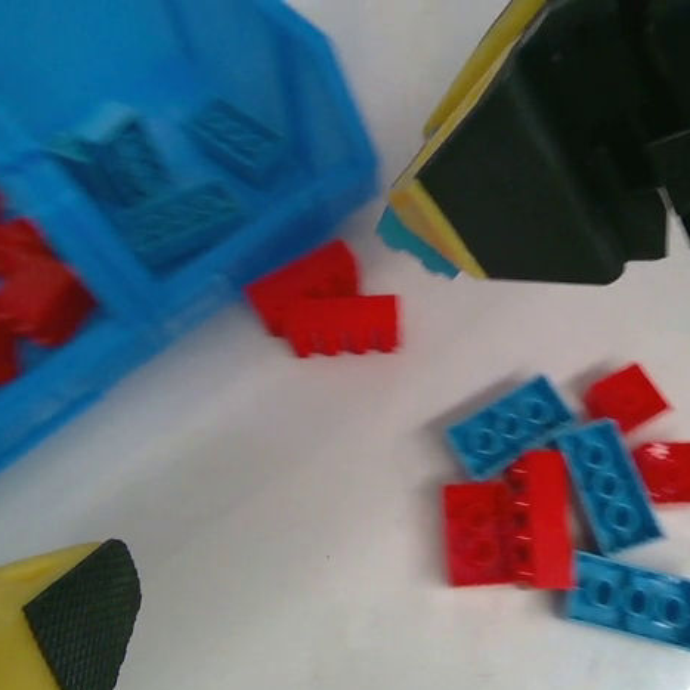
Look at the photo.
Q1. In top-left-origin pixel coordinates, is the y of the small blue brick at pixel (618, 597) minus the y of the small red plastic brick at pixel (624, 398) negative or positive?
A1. positive

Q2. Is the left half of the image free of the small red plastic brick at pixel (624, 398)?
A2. yes

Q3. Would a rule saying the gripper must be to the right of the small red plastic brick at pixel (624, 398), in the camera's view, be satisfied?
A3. no

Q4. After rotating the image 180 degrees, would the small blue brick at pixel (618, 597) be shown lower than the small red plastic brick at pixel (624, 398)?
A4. no

